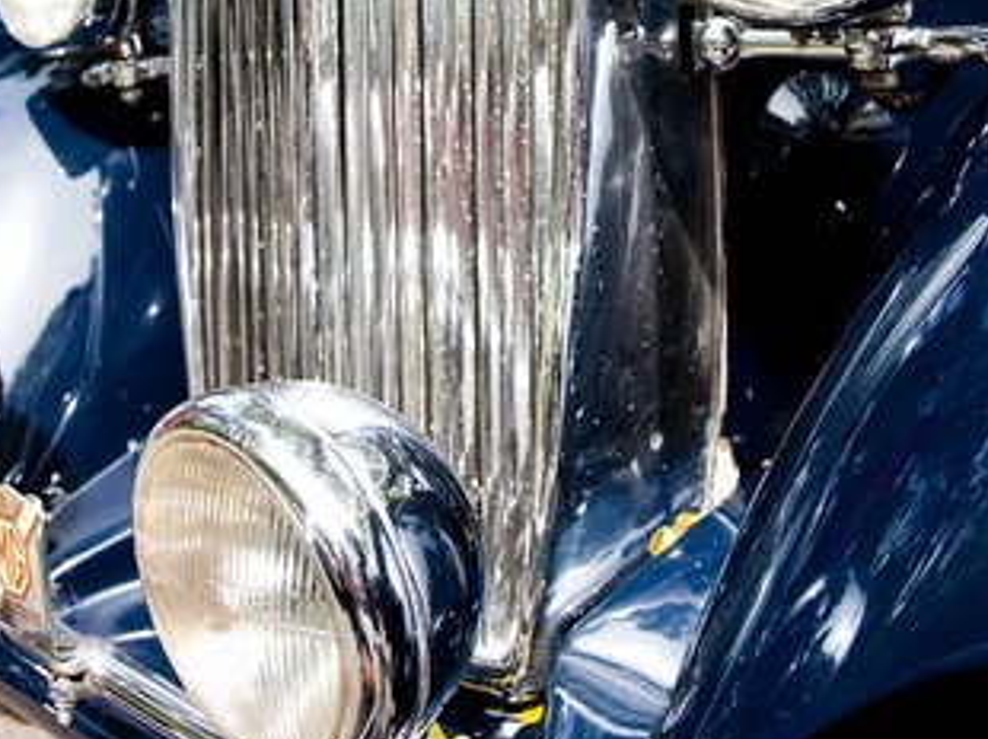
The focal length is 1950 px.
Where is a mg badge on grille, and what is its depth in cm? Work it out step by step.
Pixel: (14, 555)
Edge pixels: (1, 485), (30, 632)
Size in pixels = √((30 - 1)² + (632 - 485)²) = 150 px
Actual size ≈ 8.0 cm
Distance = focal length · actual size / size in pixels = 1950 · 8.0 / 150 = 104.0 cm
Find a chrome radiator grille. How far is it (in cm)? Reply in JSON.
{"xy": [399, 125], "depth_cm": 108.7}
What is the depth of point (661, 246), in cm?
104.0
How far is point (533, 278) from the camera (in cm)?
102.2
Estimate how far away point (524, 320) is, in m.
1.03
